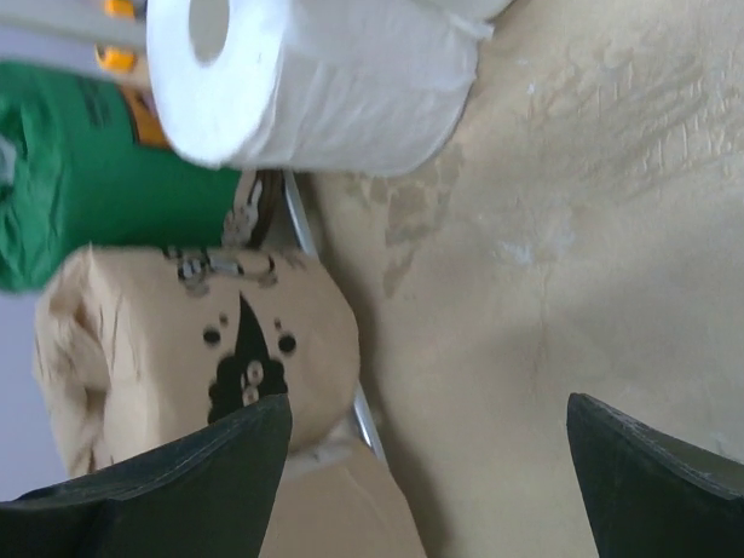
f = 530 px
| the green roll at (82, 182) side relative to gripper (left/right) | left |
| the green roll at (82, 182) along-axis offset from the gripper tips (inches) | 4.4 |
